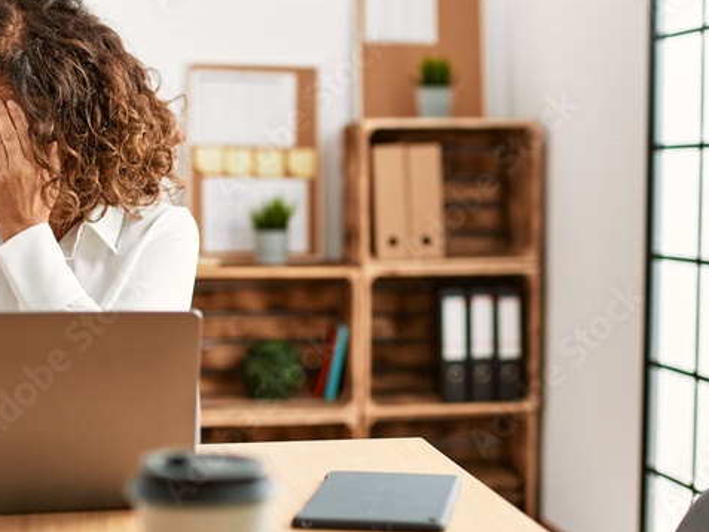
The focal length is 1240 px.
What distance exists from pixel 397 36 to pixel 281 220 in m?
0.76

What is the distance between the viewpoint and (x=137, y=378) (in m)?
1.35

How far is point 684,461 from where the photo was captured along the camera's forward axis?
3218 millimetres

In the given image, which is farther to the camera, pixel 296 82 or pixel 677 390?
pixel 296 82

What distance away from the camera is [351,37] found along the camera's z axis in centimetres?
414

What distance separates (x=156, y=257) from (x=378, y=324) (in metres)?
2.17

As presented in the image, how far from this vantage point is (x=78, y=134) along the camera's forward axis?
1.98 meters

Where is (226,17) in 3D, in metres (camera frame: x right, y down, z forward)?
(-0.42, -0.81, 4.05)

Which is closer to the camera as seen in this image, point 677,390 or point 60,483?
point 60,483

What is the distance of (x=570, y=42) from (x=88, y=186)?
213 centimetres

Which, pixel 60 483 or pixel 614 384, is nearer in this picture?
pixel 60 483

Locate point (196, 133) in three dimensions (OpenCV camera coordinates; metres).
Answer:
(-0.51, -0.43, 4.01)

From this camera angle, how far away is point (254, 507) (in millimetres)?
916

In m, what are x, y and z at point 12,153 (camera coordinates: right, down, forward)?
(-0.52, -0.17, 1.91)

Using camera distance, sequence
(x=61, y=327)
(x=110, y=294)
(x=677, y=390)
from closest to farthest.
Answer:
(x=61, y=327) → (x=110, y=294) → (x=677, y=390)

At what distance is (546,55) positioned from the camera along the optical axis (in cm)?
393

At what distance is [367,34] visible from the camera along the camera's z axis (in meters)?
4.11

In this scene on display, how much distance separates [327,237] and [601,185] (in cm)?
100

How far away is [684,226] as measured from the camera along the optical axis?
323 cm

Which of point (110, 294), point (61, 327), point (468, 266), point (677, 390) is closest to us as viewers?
point (61, 327)

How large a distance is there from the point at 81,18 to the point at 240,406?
1.97 metres

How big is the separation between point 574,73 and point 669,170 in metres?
0.57

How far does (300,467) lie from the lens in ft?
5.57
